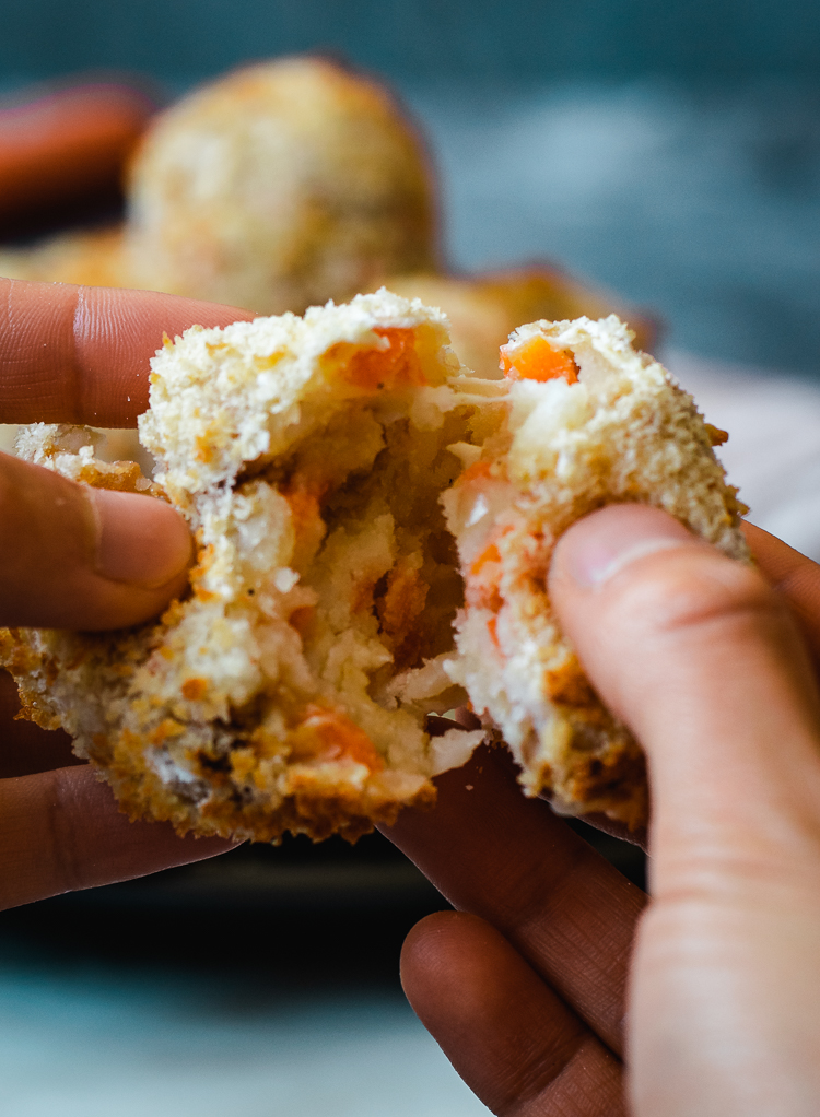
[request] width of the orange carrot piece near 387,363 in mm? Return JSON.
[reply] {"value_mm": 10}
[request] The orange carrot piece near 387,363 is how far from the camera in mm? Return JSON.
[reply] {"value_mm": 205}
